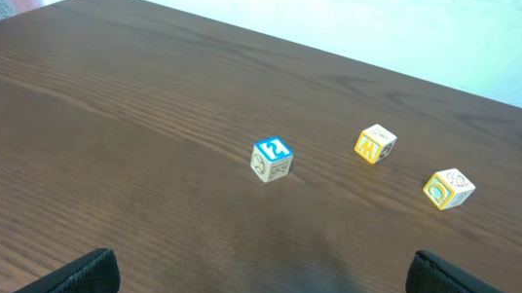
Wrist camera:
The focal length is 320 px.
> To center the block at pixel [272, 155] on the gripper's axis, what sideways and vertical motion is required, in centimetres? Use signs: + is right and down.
(1.1, 6.1)
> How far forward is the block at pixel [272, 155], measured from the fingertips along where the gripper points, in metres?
0.201
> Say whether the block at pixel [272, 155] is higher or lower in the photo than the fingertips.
higher
